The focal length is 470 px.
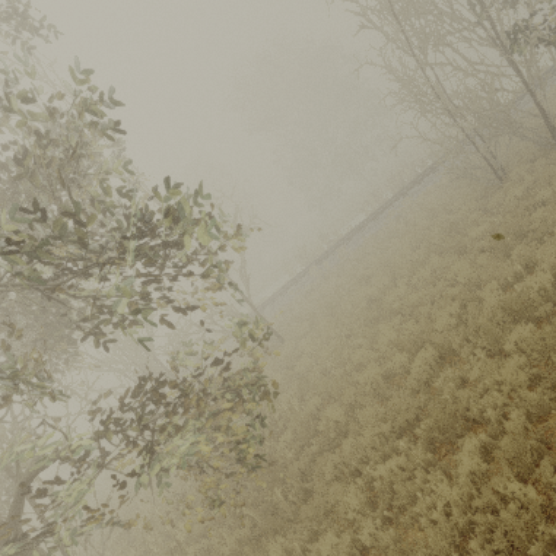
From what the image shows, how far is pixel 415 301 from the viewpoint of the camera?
460 inches

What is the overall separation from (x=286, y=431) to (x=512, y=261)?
6.27 metres

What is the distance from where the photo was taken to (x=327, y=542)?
6391 millimetres

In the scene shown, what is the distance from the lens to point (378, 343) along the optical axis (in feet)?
36.5

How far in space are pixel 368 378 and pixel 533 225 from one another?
17.2 feet

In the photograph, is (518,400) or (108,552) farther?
(108,552)

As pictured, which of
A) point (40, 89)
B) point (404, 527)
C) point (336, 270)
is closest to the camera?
point (40, 89)

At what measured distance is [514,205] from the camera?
39.2 ft

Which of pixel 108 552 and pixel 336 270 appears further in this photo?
pixel 336 270

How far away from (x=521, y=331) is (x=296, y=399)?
6.53 metres

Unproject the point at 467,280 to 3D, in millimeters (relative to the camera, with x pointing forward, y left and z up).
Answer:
(10542, -4480, -77)

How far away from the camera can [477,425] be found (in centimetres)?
674

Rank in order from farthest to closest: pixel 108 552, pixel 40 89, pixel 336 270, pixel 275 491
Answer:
1. pixel 336 270
2. pixel 108 552
3. pixel 275 491
4. pixel 40 89

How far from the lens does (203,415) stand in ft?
24.1

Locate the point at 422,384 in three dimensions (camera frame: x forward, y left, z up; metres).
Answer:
(8.41, -2.72, -1.99)

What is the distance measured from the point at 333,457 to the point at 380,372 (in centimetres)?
236

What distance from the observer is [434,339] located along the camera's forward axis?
900 centimetres

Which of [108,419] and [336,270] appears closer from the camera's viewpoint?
[108,419]

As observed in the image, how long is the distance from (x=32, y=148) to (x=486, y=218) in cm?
1133
